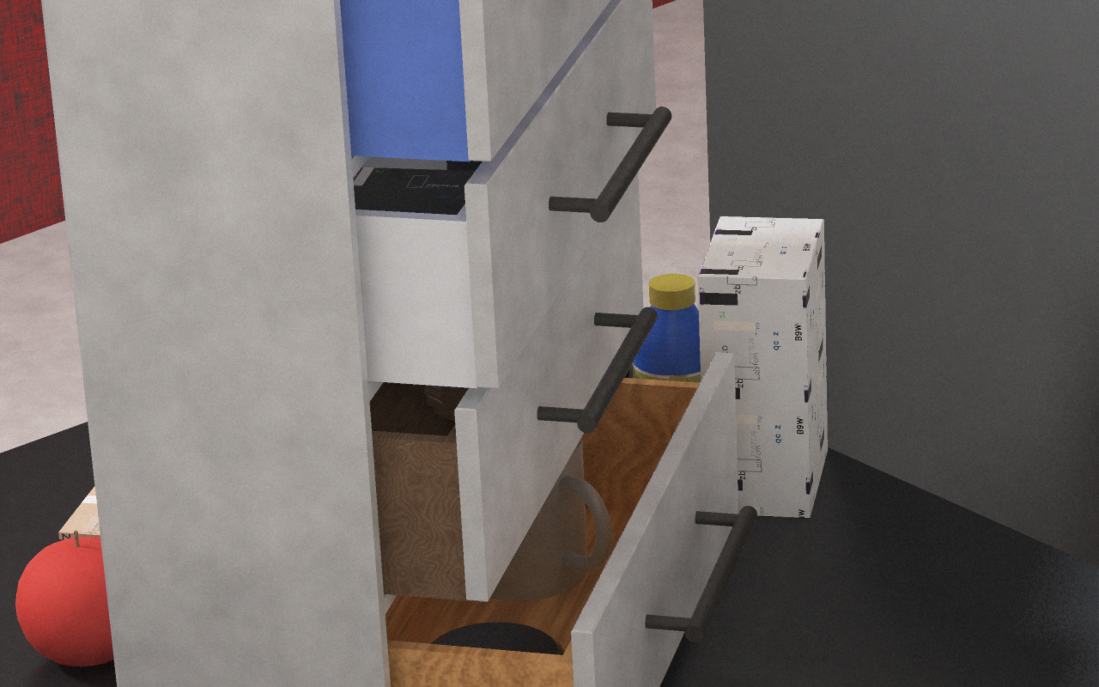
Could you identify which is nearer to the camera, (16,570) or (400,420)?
(400,420)

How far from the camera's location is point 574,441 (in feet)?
6.670

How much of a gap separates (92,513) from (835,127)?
0.721 metres

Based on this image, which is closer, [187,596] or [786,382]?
[187,596]

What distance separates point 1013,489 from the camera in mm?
2596

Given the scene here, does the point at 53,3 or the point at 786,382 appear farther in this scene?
the point at 786,382

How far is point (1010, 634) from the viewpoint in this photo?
209.1 cm

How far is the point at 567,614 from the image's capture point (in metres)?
2.114

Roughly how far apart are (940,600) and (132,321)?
57.2cm

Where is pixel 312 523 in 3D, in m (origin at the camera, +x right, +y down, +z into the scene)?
(-0.127, 0.096, 1.859)

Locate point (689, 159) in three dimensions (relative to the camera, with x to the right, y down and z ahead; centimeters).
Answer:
(20.7, -27.2, 514.5)

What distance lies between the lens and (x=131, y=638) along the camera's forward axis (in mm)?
1919

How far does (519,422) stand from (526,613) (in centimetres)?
24.0

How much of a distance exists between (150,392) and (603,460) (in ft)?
1.478

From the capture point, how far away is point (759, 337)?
7.206ft

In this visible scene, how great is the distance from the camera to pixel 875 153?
260.6 centimetres

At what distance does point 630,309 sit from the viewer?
2.151 meters

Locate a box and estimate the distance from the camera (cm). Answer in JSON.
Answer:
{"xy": [771, 354], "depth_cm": 219.9}
